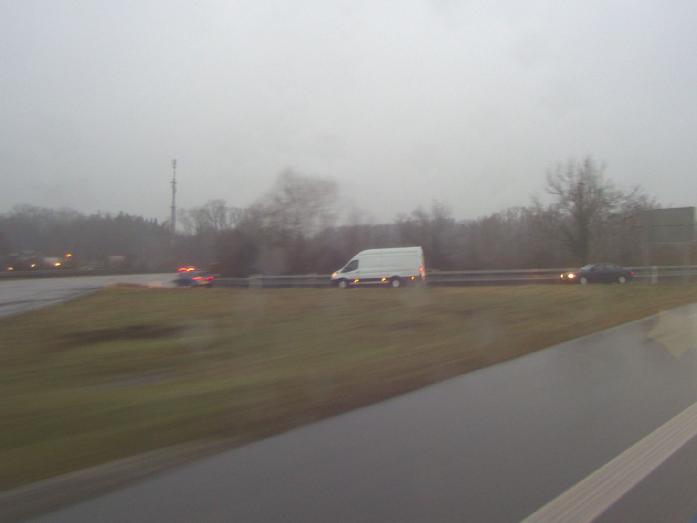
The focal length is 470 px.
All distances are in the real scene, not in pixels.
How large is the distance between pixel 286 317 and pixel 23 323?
8960 mm

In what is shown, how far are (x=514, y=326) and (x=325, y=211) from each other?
124 feet

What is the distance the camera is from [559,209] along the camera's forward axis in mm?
44713

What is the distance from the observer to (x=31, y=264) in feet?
185

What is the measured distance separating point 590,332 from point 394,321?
12.7 feet

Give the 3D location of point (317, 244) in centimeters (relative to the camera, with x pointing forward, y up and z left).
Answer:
(4493, 158, 291)

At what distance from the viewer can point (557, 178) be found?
43854 millimetres

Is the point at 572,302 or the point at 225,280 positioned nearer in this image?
the point at 572,302

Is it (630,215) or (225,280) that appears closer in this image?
(630,215)

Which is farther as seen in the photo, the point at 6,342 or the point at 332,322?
the point at 6,342

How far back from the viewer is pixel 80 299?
26.0 meters

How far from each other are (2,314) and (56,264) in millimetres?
49801

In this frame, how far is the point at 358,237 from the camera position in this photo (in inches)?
1664

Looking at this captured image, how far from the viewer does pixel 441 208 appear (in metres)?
43.8

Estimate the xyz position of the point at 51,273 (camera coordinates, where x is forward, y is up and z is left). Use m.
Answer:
(59.83, -1.45, 37.03)

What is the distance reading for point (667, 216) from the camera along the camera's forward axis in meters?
24.4

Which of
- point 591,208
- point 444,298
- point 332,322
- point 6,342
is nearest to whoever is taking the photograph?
point 332,322

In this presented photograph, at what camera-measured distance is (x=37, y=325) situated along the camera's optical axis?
14.8 metres

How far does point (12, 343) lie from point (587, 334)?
1230 cm

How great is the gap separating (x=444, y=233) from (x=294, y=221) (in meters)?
14.1

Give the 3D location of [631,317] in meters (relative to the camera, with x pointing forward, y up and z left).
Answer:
(10.94, -1.25, -6.57)

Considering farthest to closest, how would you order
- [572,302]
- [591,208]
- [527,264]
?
[591,208] > [527,264] > [572,302]

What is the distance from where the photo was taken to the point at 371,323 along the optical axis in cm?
1015
